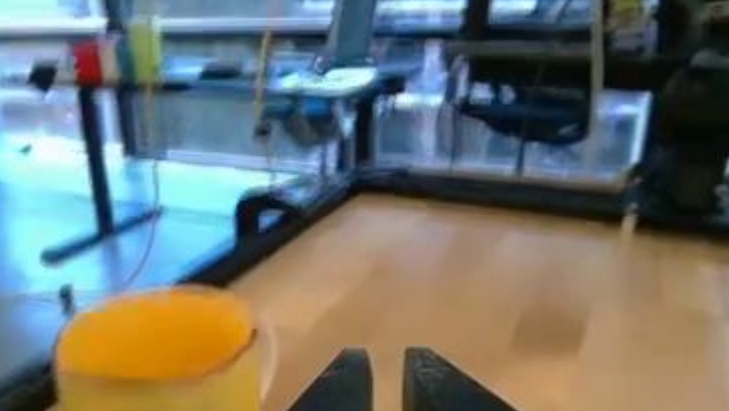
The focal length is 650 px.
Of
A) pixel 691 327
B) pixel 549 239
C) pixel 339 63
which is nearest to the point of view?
pixel 691 327

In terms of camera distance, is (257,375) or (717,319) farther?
(717,319)

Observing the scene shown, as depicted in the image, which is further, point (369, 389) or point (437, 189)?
point (437, 189)

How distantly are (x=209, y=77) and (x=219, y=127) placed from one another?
0.752 m

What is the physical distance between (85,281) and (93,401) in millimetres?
2145

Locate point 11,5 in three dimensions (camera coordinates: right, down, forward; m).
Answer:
(-1.923, -1.089, 3.441)

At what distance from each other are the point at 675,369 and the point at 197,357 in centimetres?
31.3

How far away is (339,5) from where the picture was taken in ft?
9.275

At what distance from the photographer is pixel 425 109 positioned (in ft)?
9.630

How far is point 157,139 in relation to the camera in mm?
3368

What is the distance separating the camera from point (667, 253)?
0.609 meters

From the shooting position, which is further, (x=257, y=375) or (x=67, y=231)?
(x=67, y=231)

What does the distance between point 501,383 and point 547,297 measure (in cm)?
13.3

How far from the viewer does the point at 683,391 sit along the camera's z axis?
15.92 inches

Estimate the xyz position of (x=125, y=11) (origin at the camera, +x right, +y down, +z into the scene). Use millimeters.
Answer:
(-1212, -977, 3254)

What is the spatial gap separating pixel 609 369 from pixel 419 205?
337mm

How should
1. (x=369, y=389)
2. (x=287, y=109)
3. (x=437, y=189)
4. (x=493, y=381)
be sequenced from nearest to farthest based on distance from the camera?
(x=369, y=389)
(x=493, y=381)
(x=437, y=189)
(x=287, y=109)

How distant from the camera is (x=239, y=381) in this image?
0.880 feet

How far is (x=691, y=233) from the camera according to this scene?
0.658 meters

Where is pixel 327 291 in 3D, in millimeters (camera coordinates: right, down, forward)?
(-31, 70, 524)

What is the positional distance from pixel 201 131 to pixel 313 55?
740 mm

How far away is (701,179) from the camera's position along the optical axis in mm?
671

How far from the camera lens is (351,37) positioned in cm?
283.9
